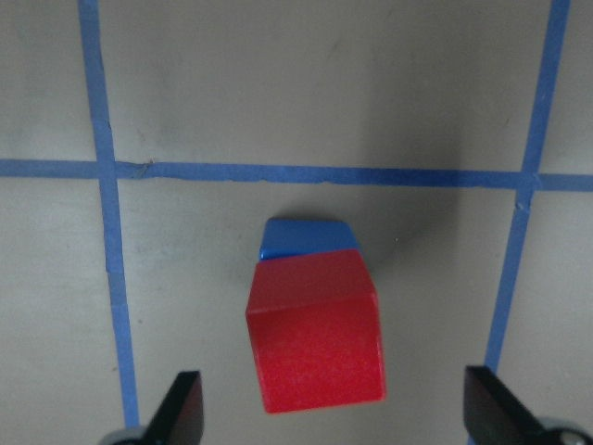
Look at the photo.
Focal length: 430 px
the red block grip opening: 4.7 cm
